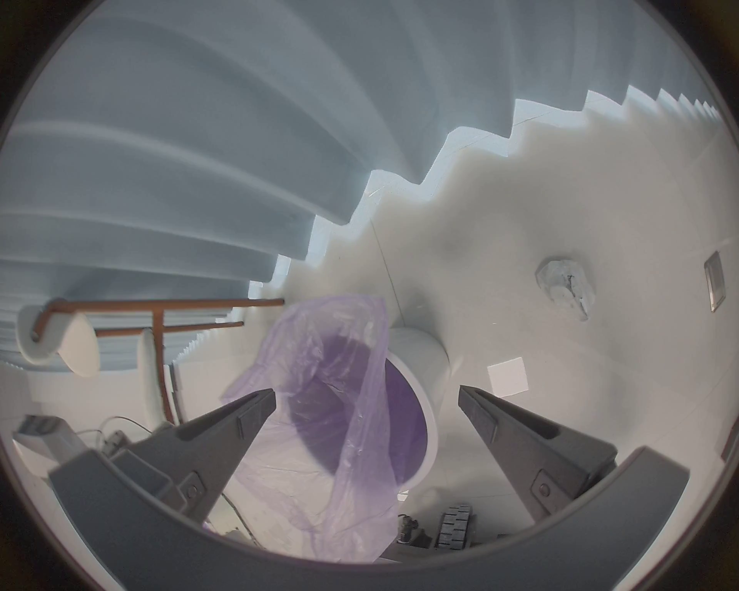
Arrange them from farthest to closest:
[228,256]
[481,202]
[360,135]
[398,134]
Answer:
[228,256] > [481,202] > [360,135] > [398,134]

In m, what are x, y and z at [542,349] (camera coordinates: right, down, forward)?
(0.317, 0.098, 0.285)

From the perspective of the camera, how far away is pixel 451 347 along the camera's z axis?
37.8 centimetres

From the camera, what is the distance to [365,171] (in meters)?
0.411

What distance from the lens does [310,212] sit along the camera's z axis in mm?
509

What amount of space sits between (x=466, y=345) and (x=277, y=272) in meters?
0.655

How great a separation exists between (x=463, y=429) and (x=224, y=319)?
1.008 metres

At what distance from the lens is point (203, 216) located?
0.991 ft

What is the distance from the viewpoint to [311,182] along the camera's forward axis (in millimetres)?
337

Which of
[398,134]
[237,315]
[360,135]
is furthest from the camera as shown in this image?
[237,315]

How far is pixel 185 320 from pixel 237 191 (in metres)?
0.633

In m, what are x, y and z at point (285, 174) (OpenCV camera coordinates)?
(-0.141, -0.207, 0.292)

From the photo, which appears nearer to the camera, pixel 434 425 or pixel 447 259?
pixel 434 425

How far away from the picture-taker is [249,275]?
0.577 meters

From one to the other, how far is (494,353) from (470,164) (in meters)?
0.398

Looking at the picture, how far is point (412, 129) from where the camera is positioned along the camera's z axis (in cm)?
27.0

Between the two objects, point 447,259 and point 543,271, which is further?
point 447,259

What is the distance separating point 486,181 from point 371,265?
32.0cm

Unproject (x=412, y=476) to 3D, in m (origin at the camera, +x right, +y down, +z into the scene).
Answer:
(0.048, 0.195, 0.168)

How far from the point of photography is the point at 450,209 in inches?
15.09

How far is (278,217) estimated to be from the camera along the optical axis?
44.0 cm

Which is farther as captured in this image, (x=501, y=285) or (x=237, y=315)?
(x=237, y=315)

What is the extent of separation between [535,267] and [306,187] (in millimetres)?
450
